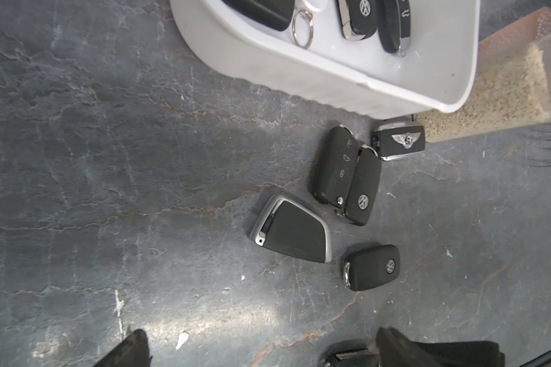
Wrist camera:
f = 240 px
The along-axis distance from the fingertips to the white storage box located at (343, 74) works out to 8.9cm.
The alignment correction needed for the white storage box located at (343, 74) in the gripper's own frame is 4.5cm right and 8.7cm up.
